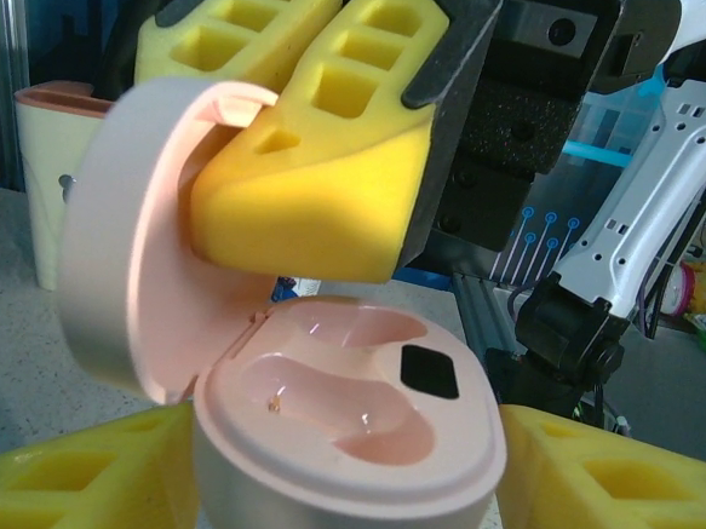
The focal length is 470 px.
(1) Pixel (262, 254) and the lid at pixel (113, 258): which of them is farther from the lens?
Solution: Pixel (262, 254)
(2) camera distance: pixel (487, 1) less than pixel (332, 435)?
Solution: No
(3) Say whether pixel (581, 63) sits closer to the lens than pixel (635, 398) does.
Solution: Yes
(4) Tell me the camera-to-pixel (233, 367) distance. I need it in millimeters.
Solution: 68 mm
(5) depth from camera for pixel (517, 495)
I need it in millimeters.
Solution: 78 mm
